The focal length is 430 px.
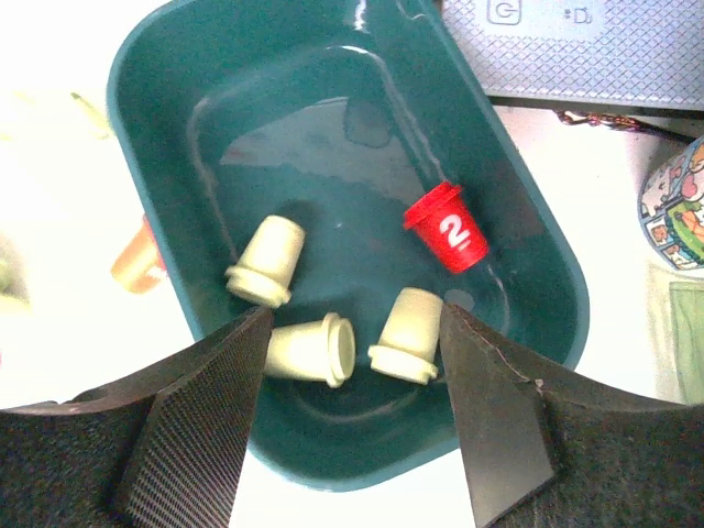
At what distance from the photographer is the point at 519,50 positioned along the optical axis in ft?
0.724

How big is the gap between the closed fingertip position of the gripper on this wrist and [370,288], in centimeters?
9.9

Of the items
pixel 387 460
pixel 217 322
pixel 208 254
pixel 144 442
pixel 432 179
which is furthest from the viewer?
pixel 432 179

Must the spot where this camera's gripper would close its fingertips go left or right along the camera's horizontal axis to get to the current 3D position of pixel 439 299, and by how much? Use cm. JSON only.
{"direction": "right", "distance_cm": 5.0}

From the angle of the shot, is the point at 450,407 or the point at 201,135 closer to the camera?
the point at 450,407

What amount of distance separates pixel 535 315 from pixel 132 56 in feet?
0.778

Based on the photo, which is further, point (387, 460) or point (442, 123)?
point (442, 123)

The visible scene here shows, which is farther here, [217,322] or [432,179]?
[432,179]

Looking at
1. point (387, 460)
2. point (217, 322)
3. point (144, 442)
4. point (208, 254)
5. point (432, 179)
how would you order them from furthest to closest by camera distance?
point (432, 179)
point (208, 254)
point (217, 322)
point (387, 460)
point (144, 442)

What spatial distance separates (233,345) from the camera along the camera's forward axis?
0.362 feet

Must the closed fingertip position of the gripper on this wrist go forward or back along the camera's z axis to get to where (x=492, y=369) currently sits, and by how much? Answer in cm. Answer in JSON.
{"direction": "back", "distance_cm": 5.5}

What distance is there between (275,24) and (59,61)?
15.1cm

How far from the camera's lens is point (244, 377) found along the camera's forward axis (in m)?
0.120

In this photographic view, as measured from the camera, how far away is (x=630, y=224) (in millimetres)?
254

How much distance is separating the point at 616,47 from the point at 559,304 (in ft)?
0.454

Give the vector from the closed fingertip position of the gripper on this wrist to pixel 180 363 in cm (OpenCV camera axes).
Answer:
(-3.2, 0.3, -5.5)

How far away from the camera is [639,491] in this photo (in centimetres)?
5.1

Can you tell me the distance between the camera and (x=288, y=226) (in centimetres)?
23.0

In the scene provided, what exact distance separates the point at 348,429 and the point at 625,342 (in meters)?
0.163

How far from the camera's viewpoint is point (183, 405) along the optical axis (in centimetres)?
7.9

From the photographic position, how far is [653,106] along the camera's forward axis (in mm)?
216

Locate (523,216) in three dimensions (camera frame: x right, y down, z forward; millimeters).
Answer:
(78, -24, 200)

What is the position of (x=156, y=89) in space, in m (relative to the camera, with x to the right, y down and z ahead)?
(-0.107, -0.095, 0.231)

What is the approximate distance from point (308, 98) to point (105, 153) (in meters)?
0.131

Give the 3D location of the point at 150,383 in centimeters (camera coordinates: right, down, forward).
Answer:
(-3.9, 2.2, 8.3)

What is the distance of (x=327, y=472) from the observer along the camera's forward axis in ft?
0.588

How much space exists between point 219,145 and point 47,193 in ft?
0.360
